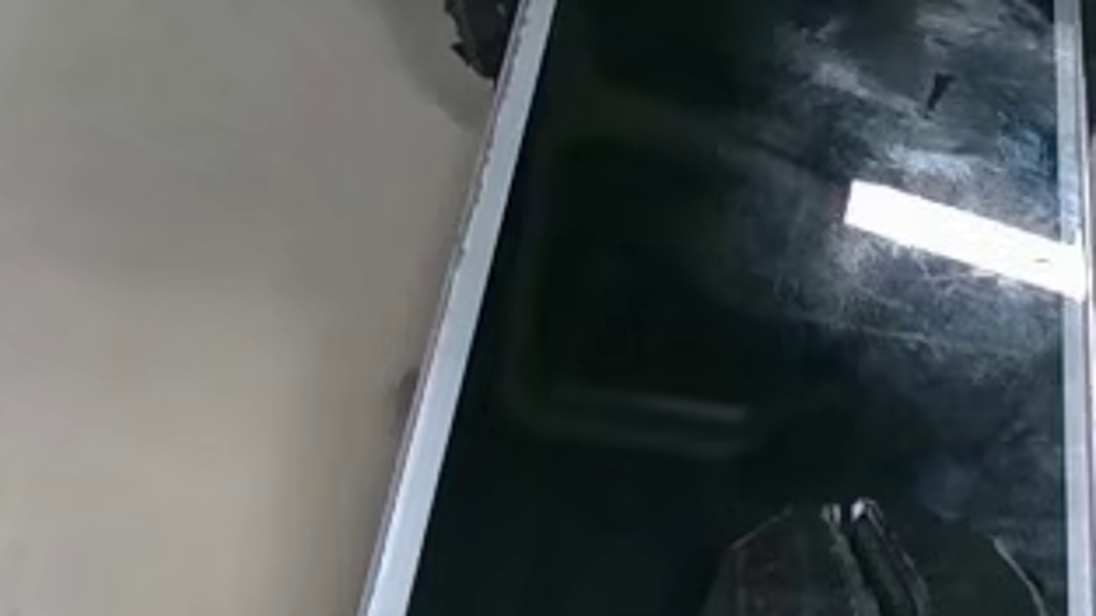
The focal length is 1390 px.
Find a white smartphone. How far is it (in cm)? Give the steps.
Location: (775, 253)
Edge pixels: (434, 342), (1093, 507)
Apparent size = sqrt((1093 - 434)^2 + (507 - 342)^2) = 679 px
True size ≈ 5.4 cm
Distance = focal length * true size / apparent size = 1390 * 5.4 / 679 = 11.1 cm
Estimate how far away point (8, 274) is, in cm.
12.9
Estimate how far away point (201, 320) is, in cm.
12.9
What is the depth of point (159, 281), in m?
0.131
